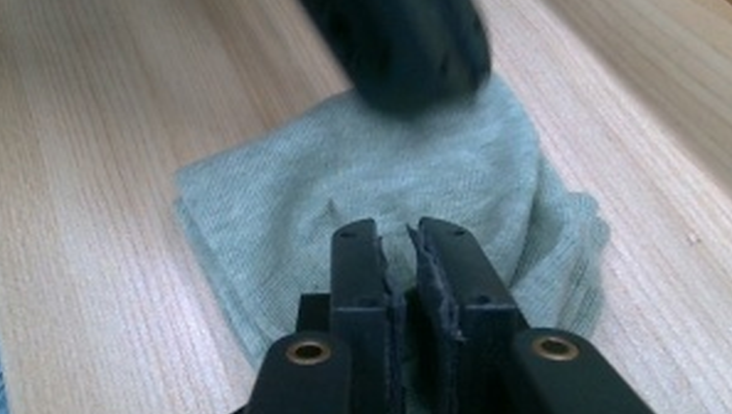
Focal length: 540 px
In terms of distance to the camera, between pixel <447, 370> and pixel <664, 117> the larger belongs to pixel <664, 117>.
Pixel <494, 215> lies at roughly 9.8 cm from the camera.
The range from the camera to pixel <282, 215> is 10.2 cm.
From pixel <181, 383> to pixel <664, 117> it is 13.8 cm.
